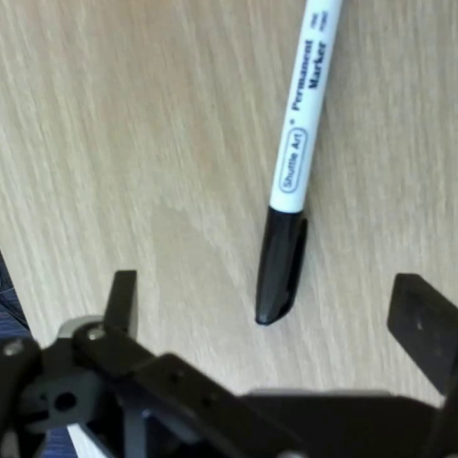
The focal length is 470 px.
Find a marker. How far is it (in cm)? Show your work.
Position in the image: (298, 147)
Endpoints: (277, 159), (311, 164)
Size in pixels = sqrt((311 - 277)**2 + (164 - 159)**2) = 34 px
Real size ~ 1.3 cm
Distance = focal length * real size / size in pixels = 470 * 1.3 / 34 = 18.0 cm
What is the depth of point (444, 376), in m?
0.131
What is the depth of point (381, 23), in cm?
15.9
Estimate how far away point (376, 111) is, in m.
0.171
